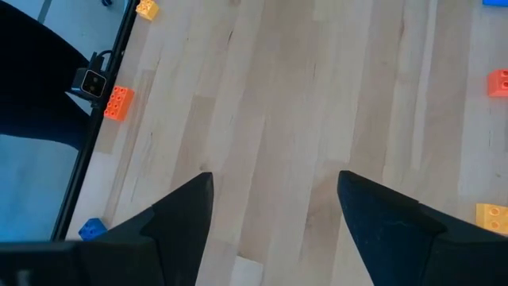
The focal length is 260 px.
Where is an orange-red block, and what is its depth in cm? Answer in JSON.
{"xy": [122, 95], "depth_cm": 49.1}
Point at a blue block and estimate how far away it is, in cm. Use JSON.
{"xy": [94, 229], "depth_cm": 44.1}
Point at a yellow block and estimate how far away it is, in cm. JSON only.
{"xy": [490, 213], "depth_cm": 31.5}
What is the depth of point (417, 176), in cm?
36.0
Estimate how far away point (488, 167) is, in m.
0.34
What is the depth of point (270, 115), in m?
0.43
